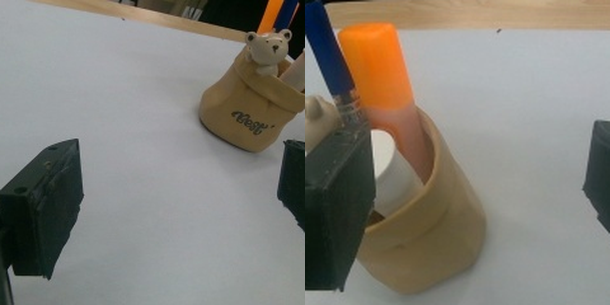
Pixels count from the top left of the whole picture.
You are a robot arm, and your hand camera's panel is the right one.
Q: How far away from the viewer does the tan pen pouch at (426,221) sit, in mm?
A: 146 millimeters
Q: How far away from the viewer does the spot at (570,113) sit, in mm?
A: 242 millimeters
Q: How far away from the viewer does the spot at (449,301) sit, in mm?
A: 188 millimeters
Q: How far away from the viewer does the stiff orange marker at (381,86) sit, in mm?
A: 152 millimeters
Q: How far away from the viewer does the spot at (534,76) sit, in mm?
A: 277 millimeters
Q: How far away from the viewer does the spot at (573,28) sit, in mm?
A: 334 millimeters
